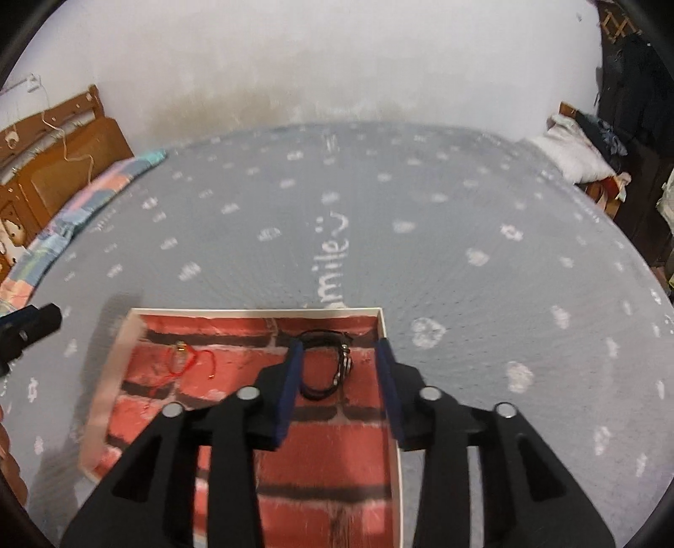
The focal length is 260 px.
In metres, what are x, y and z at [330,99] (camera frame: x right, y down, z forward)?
(-0.035, -0.820, 0.997)

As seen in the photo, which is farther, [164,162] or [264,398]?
[164,162]

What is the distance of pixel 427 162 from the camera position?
639mm

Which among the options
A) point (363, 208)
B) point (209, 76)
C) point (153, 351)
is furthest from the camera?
point (209, 76)

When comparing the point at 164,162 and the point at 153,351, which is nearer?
the point at 153,351

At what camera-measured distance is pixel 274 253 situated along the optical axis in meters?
0.388

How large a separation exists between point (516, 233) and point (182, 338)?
0.567 m

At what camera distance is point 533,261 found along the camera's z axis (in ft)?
1.126

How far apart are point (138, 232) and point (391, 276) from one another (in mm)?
573

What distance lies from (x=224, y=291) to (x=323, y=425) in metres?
0.222

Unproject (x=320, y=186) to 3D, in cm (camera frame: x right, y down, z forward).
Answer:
(-3.7, -20.0, 54.6)

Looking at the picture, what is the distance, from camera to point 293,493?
0.160 m

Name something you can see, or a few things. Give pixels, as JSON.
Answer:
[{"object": "white pillow", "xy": [577, 148]}, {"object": "black braided bracelet", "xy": [333, 363]}]

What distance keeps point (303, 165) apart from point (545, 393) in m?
0.701

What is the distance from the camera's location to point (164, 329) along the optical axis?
28.4cm

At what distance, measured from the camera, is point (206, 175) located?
2.212 feet

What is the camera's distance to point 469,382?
222 mm

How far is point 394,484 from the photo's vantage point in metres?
0.149
